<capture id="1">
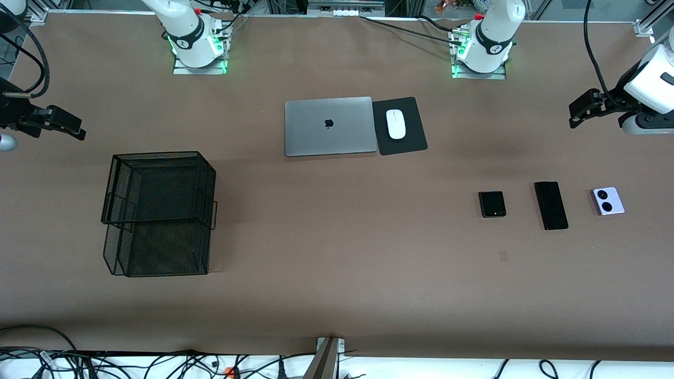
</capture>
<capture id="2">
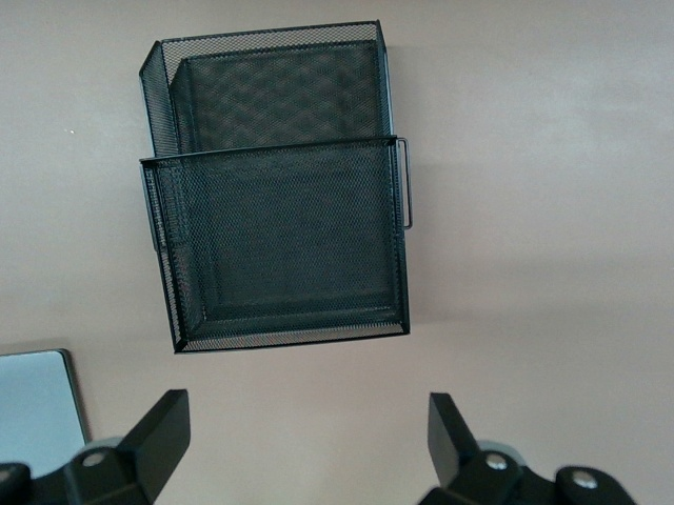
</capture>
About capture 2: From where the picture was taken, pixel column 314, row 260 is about 0.552 m away.
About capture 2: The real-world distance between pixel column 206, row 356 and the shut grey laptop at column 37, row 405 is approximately 0.262 m.
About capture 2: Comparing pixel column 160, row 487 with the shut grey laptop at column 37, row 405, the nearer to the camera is pixel column 160, row 487.
